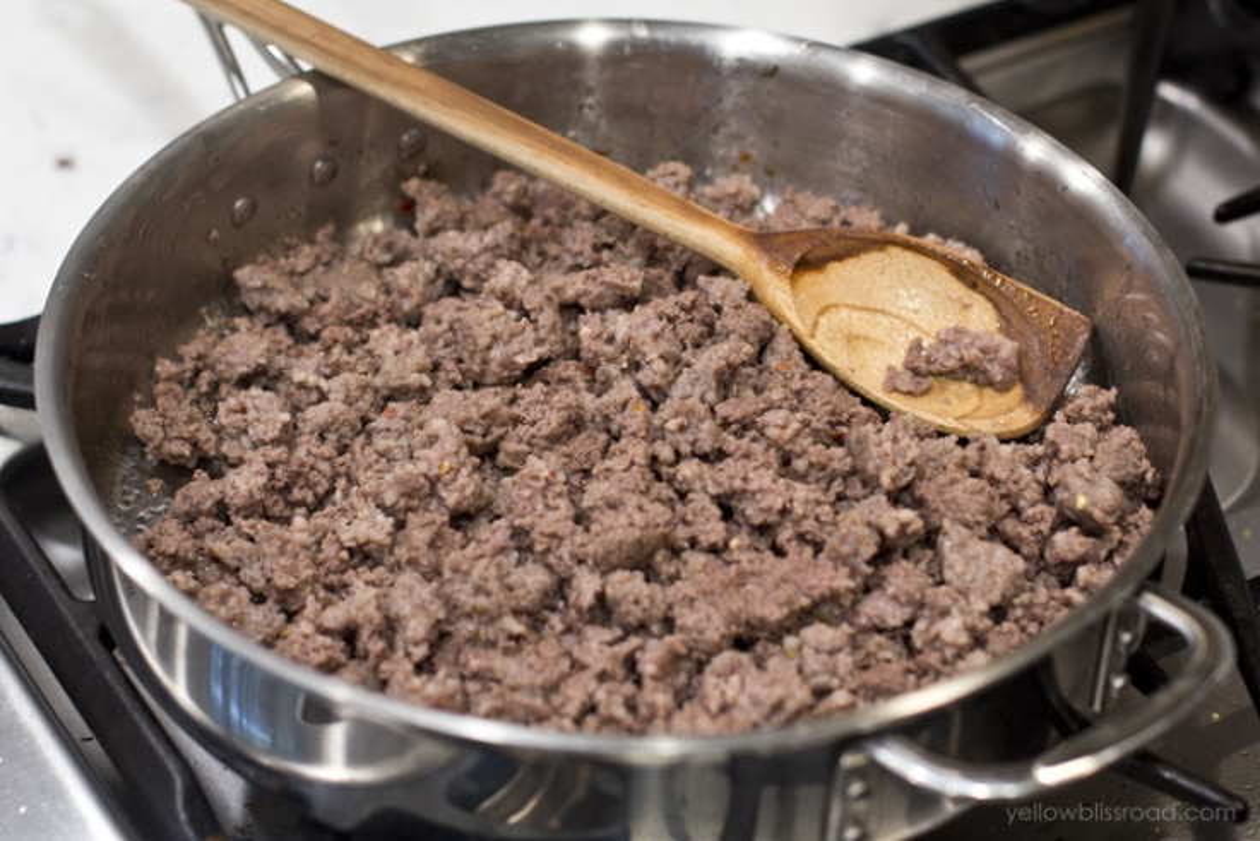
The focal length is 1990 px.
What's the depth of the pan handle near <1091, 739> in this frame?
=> 465 millimeters.
